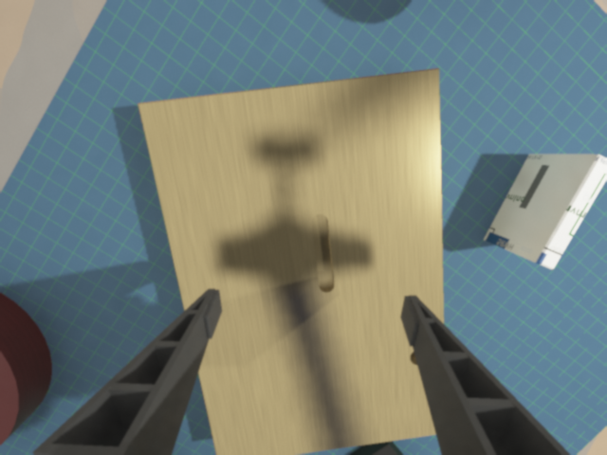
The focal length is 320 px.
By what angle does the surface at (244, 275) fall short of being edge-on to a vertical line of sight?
90 deg

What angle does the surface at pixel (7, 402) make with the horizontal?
0 deg

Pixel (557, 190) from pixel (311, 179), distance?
11.2cm

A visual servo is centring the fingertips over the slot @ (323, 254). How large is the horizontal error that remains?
1.4cm

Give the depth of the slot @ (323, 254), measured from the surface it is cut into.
0.5cm

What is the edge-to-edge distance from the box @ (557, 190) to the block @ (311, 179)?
3.4cm

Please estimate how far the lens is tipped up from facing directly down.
13 deg

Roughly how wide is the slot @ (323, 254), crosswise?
0.8cm

